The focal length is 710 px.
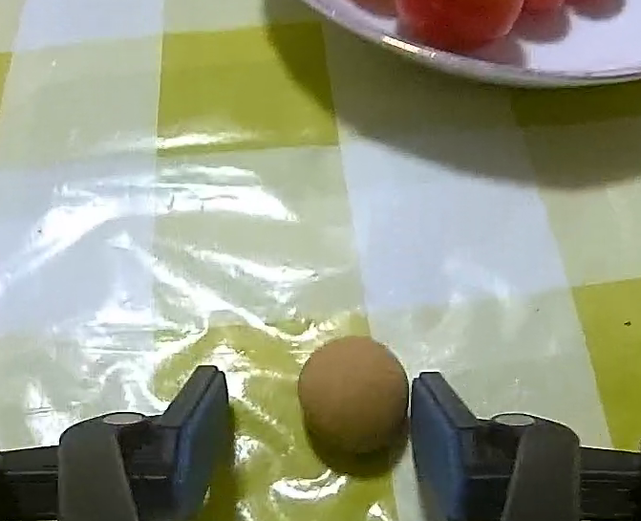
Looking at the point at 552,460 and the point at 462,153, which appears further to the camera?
the point at 462,153

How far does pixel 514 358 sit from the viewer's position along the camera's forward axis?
0.184 metres

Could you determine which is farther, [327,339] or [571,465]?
[327,339]

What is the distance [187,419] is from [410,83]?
0.148 metres

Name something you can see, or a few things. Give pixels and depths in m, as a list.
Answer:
- small tan round fruit (352, 407): 0.160 m

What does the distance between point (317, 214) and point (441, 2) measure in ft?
0.243

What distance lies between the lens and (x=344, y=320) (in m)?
0.190

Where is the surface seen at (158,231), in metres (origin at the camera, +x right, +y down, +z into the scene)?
(-0.047, -0.008, 0.203)

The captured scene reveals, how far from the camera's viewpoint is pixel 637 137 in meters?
0.220

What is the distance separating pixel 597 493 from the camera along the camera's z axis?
0.327ft

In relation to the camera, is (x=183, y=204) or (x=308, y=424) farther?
(x=183, y=204)

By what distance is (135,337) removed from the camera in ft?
0.611

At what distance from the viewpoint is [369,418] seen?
16.1 cm

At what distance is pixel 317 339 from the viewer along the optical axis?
0.187 m

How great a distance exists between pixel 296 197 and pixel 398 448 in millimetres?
79

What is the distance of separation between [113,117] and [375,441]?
134mm

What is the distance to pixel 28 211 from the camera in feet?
0.674

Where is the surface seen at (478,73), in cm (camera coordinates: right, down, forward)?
(4.4, -5.2, 19.1)
